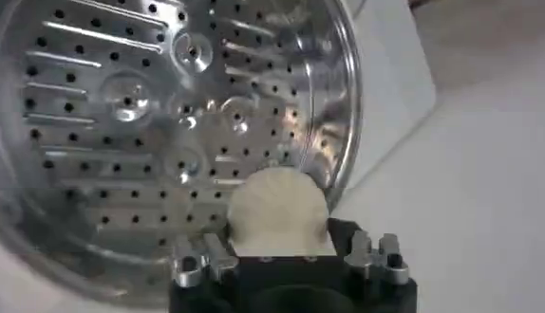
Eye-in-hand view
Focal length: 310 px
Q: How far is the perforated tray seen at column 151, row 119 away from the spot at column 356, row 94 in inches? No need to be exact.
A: 7 inches.
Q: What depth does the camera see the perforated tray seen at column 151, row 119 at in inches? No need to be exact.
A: 10 inches.
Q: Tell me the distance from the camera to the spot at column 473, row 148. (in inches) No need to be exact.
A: 21 inches.
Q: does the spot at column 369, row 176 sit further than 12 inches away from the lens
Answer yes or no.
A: Yes.
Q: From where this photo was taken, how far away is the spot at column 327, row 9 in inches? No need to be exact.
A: 11 inches.
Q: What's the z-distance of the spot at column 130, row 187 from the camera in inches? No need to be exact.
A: 10 inches.
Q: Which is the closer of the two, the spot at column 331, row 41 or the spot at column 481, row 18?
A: The spot at column 331, row 41.
